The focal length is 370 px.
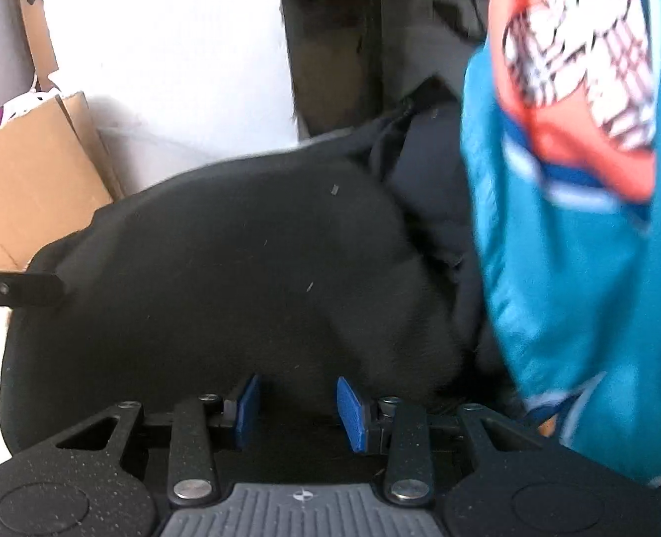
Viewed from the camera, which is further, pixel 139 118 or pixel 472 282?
pixel 139 118

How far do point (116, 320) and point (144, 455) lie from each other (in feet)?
0.381

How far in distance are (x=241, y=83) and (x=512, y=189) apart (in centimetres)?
28.6

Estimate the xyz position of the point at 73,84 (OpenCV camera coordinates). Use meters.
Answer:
(-0.265, -0.202, 0.287)

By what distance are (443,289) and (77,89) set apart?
397 millimetres

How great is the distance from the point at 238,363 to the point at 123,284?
7.9cm

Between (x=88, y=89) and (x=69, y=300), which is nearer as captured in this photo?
(x=69, y=300)

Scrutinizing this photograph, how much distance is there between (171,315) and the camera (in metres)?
0.172

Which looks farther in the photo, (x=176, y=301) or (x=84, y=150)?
(x=84, y=150)

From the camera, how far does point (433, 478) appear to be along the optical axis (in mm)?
57

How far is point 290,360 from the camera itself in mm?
169

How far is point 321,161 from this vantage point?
0.300 m

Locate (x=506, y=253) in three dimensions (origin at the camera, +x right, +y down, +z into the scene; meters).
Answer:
(0.080, -0.008, 0.155)

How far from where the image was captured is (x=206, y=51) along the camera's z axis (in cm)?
30.1

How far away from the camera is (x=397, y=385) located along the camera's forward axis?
0.166 m

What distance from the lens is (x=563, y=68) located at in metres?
0.111

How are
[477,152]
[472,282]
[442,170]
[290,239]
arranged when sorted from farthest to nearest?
[442,170], [290,239], [472,282], [477,152]

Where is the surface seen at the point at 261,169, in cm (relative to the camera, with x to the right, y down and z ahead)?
(-5.2, -7.6, 27.4)

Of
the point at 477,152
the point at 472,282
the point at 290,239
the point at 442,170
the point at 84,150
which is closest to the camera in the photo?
the point at 477,152

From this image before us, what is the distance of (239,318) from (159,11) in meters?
0.310

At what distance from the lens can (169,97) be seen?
0.322 m

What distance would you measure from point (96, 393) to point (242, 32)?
0.325 meters

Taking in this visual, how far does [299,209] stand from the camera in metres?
0.244
